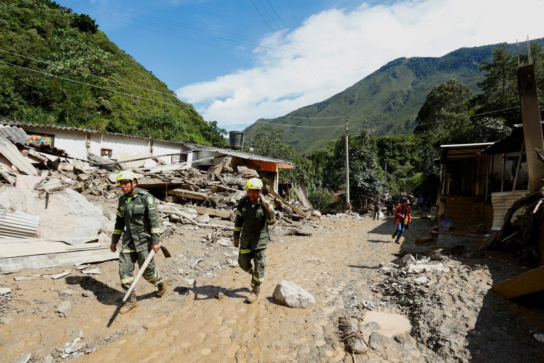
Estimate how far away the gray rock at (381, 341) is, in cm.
285.5
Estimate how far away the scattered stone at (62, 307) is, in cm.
340.6
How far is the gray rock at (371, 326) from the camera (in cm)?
318.2
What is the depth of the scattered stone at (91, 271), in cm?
431.6
